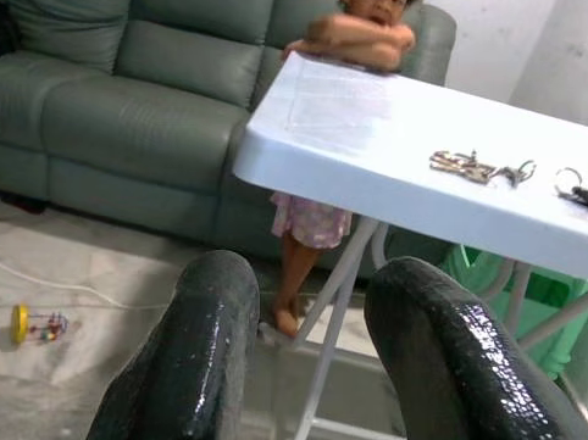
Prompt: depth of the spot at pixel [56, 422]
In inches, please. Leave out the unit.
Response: 36.2

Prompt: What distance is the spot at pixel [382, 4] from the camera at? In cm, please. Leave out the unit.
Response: 103.8

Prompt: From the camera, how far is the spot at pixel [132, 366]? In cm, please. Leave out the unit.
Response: 6.7

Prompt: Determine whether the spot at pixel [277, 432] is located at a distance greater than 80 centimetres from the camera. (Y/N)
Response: Y

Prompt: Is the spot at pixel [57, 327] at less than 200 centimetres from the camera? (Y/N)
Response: Y

